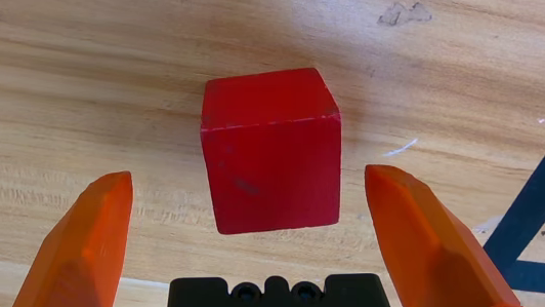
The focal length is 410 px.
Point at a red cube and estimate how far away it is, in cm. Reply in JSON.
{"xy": [271, 124], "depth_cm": 11.2}
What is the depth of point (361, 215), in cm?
18.1
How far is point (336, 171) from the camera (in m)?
0.119
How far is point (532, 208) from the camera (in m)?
0.177
